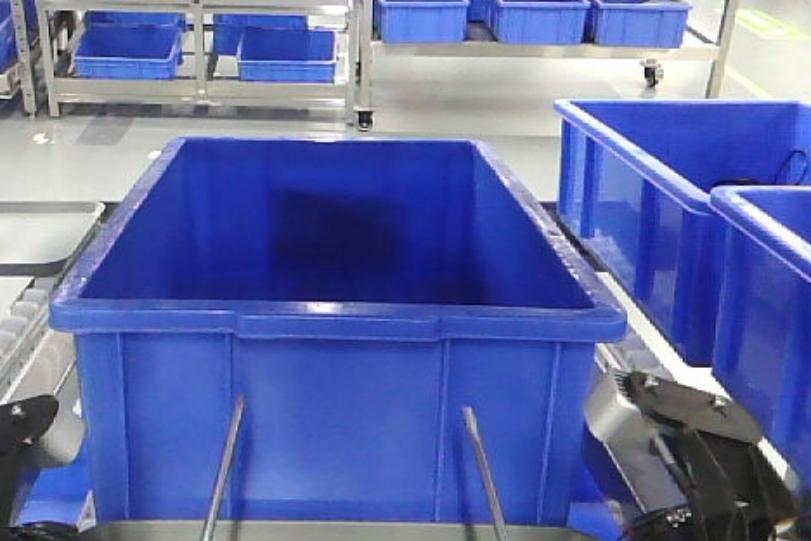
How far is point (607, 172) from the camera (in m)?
1.014
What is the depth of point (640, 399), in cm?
33.9
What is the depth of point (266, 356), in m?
0.538
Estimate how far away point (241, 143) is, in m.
0.957
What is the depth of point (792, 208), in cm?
72.9
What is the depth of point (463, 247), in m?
0.975
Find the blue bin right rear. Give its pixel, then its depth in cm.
(636, 193), 92.8 cm
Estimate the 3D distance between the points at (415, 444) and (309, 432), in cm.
7.0
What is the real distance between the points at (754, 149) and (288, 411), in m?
0.924
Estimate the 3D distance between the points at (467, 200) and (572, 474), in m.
0.433
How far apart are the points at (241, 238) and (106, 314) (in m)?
0.474
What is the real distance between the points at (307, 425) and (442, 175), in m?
0.467
